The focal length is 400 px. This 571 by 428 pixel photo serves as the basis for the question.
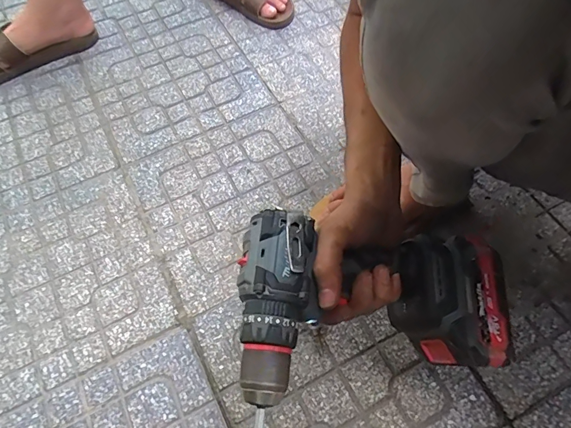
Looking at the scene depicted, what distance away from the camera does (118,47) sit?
2.690ft

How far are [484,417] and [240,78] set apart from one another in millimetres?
670

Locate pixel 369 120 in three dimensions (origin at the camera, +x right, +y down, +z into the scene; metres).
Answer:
(0.086, -0.096, 0.410)

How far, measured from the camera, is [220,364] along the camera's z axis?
20.57 inches

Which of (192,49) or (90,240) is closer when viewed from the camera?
(90,240)

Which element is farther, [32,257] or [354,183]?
[32,257]

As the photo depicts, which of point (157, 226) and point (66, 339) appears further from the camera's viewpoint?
point (157, 226)

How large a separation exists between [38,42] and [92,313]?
546 mm

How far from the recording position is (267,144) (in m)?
0.695

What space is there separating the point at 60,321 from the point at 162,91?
1.442 feet

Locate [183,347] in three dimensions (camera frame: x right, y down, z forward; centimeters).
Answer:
(-13.6, 17.9, 53.3)

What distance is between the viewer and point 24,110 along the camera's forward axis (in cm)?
74.0

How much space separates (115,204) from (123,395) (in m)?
0.289

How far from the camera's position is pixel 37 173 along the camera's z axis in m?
0.674

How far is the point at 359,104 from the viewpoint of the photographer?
1.391 ft

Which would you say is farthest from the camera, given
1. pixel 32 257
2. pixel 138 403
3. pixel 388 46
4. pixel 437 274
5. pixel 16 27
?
pixel 16 27

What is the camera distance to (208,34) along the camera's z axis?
82.7 centimetres

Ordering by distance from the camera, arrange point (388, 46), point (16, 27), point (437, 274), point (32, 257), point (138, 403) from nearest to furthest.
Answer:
point (388, 46) → point (437, 274) → point (138, 403) → point (32, 257) → point (16, 27)

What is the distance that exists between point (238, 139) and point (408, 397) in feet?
1.564

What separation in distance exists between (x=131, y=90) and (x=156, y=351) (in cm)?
49.4

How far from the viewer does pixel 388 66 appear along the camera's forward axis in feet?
0.704

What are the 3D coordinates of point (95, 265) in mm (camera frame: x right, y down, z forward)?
(-282, 76, 592)

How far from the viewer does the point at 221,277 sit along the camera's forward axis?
581 mm
